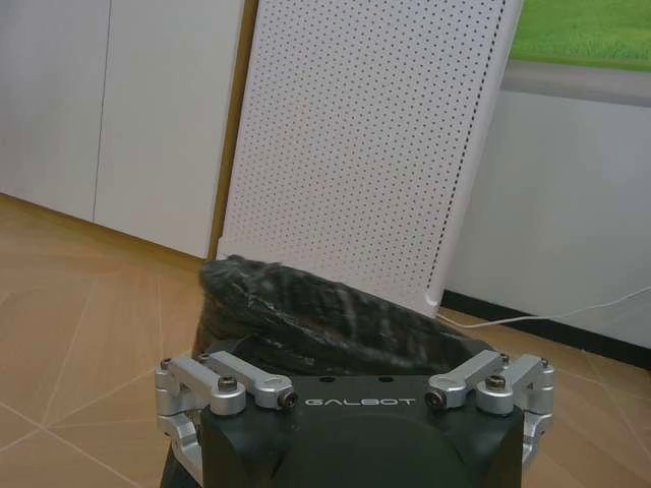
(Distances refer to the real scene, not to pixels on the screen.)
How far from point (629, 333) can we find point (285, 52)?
1.192 metres

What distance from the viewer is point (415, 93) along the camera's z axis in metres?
0.802

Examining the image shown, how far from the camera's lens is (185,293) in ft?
3.250

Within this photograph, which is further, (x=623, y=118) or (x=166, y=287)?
(x=623, y=118)

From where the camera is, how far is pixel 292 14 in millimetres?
871

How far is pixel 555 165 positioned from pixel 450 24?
1.963ft

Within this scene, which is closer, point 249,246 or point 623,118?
point 249,246

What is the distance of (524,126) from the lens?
116.0 centimetres

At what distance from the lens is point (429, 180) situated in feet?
2.675

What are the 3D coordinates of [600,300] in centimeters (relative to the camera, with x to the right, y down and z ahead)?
(78.9, 14.2, 114.5)

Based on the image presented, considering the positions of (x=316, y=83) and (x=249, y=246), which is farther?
(x=249, y=246)

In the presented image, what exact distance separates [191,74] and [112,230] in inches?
20.39

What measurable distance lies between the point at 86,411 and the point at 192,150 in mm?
653

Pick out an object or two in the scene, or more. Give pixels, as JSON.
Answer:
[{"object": "bin", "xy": [326, 316]}]

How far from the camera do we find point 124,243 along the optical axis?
1.156m

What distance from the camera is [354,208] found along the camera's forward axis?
34.64 inches

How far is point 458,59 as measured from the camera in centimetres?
76.6

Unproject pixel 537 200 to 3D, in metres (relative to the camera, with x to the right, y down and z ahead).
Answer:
(0.621, -0.148, 1.174)
